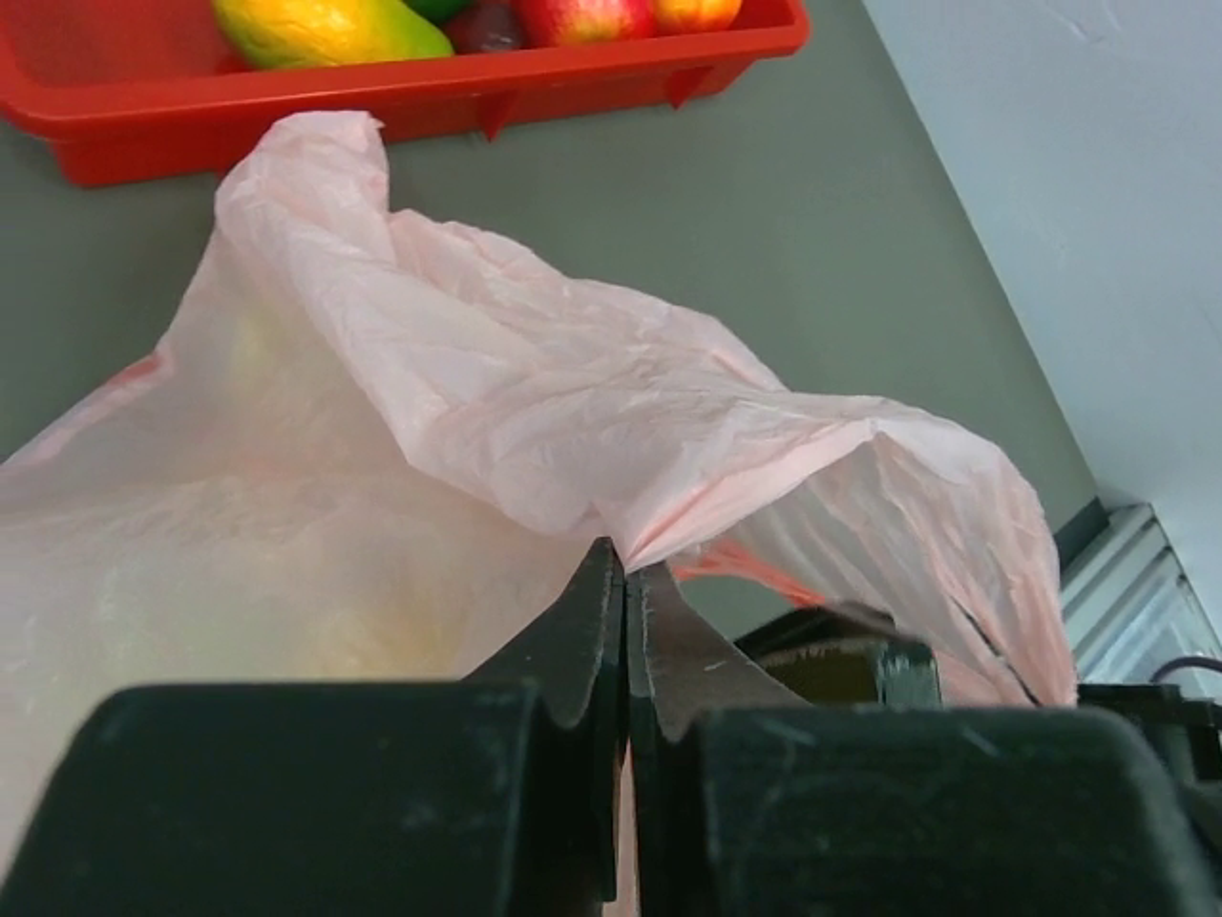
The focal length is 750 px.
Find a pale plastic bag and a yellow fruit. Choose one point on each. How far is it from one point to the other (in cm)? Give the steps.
Pale plastic bag: at (231, 543), depth ≈ 29.1 cm
Yellow fruit: at (277, 33), depth ≈ 32.7 cm
Offset across the image ≈ 22.2 cm
Depth offset = 32.7 - 29.1 = 3.6 cm
Straight-line distance = sqrt(offset across the image^2 + depth offset^2) = sqrt(22.2^2 + 3.6^2) = 22.5 cm
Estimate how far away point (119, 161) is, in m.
0.314
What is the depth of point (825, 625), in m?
0.192
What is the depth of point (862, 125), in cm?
60.7
